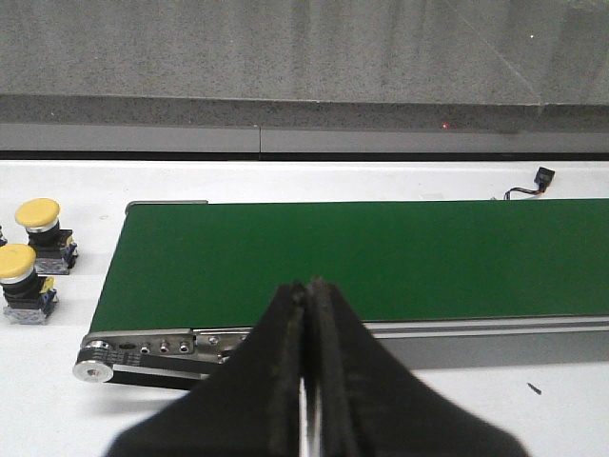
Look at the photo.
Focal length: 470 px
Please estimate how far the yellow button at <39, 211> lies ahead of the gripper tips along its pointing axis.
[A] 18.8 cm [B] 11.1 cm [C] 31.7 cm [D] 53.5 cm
C

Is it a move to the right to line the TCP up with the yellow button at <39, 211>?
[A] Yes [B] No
B

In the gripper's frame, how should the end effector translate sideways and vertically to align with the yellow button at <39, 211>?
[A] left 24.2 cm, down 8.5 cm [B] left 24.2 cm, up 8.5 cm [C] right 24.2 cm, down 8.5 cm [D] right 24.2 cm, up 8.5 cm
A

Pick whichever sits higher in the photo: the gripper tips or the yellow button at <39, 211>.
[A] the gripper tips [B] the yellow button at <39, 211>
B

